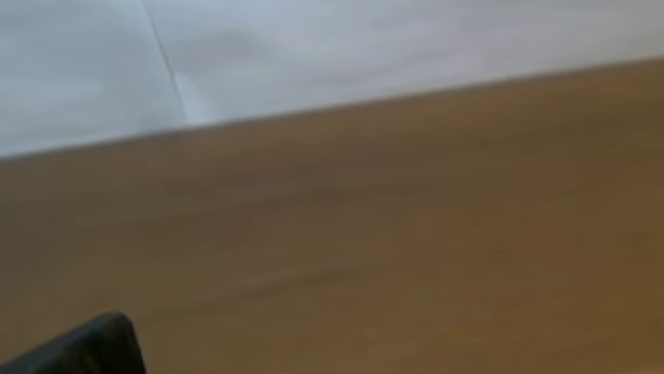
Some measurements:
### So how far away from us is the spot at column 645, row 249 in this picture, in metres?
0.38 metres

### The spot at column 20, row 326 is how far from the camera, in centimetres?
46 centimetres

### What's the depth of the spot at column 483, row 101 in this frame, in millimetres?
604 millimetres

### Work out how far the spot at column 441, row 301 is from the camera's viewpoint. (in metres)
0.39 metres

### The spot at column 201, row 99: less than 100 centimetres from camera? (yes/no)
yes

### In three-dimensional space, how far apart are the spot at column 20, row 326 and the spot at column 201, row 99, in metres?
0.28 metres

